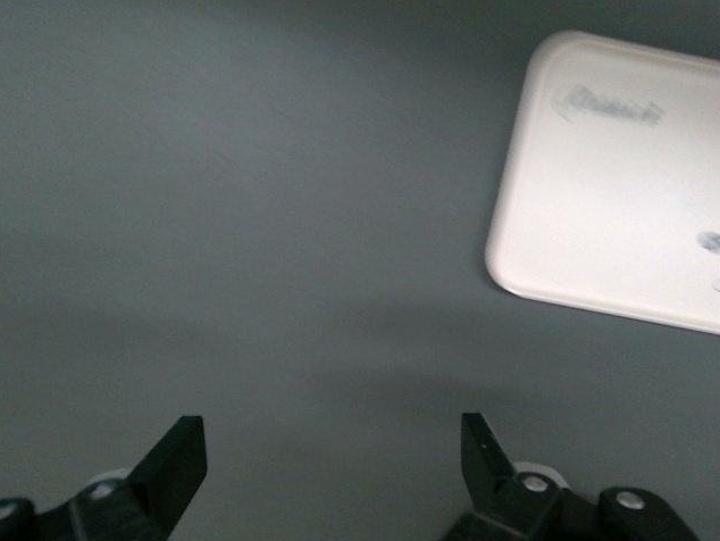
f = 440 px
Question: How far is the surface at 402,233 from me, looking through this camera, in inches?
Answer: 15.3 in.

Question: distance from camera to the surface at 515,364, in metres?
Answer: 0.408 m.

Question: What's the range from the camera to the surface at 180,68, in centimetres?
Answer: 36.8 cm.

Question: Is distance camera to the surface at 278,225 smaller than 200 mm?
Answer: No.

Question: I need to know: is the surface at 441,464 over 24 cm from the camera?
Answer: Yes.

